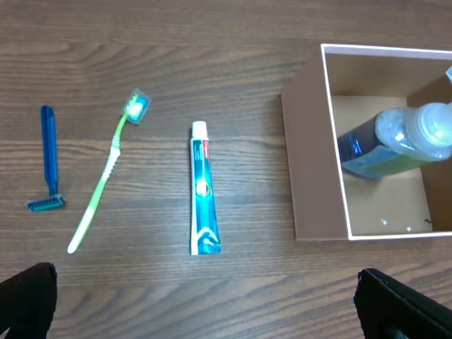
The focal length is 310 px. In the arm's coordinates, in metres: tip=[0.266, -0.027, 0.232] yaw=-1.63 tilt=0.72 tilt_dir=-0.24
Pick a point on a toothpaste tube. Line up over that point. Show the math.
Toothpaste tube: at (205, 245)
Going straight down, the gripper lands at: (170, 255)
Gap right in the picture ≈ 0.035 m
Gap up in the picture ≈ 0.011 m
Picture right, in the arm's axes = (cos(yaw), sin(yaw)) = (cos(-1.63), sin(-1.63)) = (-0.059, -0.998)
Picture up, in the arm's axes = (-sin(yaw), cos(yaw)) = (0.998, -0.059)
Move = gap right * picture right + gap up * picture up = 0.035 * (-0.059, -0.998) + 0.011 * (0.998, -0.059) = (0.009, -0.036) m
New position = tip + move = (0.266, -0.027) + (0.009, -0.036) = (0.275, -0.063) m
Distance to move = sqrt(0.009^2 + (-0.036)^2) = 0.037 m
Lined up before moving (within 0.02 m)? 0.037 >= 0.02, so no
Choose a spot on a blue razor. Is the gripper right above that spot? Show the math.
Blue razor: at (53, 201)
Going straight down, the gripper lands at: (170, 255)
Gap right in the picture ≈ -0.120 m
Gap up in the picture ≈ 0.051 m
Picture right, in the arm's axes = (cos(yaw), sin(yaw)) = (cos(-1.63), sin(-1.63)) = (-0.059, -0.998)
Picture up, in the arm's axes = (-sin(yaw), cos(yaw)) = (0.998, -0.059)
Move = gap right * picture right + gap up * picture up = -0.120 * (-0.059, -0.998) + 0.051 * (0.998, -0.059) = (0.058, 0.117) m
New position = tip + move = (0.266, -0.027) + (0.058, 0.117) = (0.324, 0.090) m
Distance to move = sqrt(0.058^2 + 0.117^2) = 0.131 m
Lined up (within 0.02 m)? 0.131 >= 0.02, so no
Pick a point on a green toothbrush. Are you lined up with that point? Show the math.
Green toothbrush: at (135, 109)
Going straight down, the gripper lands at: (170, 255)
Gap right in the picture ≈ -0.046 m
Gap up in the picture ≈ 0.158 m
Picture right, in the arm's axes = (cos(yaw), sin(yaw)) = (cos(-1.63), sin(-1.63)) = (-0.059, -0.998)
Picture up, in the arm's axes = (-sin(yaw), cos(yaw)) = (0.998, -0.059)
Move = gap right * picture right + gap up * picture up = -0.046 * (-0.059, -0.998) + 0.158 * (0.998, -0.059) = (0.160, 0.037) m
New position = tip + move = (0.266, -0.027) + (0.160, 0.037) = (0.426, 0.010) m
Distance to move = sqrt(0.160^2 + 0.037^2) = 0.164 m
Lined up (within 0.02 m)? 0.164 >= 0.02, so no
